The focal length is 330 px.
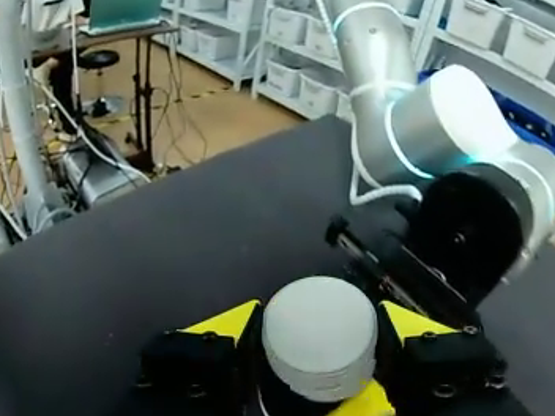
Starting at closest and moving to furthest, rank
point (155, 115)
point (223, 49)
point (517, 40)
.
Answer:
1. point (517, 40)
2. point (155, 115)
3. point (223, 49)

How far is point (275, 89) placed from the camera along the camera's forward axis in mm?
2218

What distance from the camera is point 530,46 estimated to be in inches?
41.04

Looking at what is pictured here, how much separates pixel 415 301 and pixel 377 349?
9.2 centimetres

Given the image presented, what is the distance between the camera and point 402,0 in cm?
138.2

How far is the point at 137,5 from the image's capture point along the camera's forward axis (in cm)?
113.7

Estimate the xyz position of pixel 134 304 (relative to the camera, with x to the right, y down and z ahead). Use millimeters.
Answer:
(-155, 104, 324)

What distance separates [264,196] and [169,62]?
279.7cm

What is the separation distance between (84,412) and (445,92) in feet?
1.50

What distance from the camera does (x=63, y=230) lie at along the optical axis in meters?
0.38

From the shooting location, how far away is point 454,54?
1.64 metres

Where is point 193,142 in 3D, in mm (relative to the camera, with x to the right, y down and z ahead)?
(-497, -373, 1869)

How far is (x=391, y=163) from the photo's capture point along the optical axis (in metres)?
0.34

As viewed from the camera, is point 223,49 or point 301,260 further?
point 223,49

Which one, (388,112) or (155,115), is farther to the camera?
(155,115)

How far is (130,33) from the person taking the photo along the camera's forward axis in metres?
1.12

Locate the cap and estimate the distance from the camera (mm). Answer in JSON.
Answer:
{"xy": [319, 336], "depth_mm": 98}

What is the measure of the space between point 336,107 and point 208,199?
160.6 centimetres
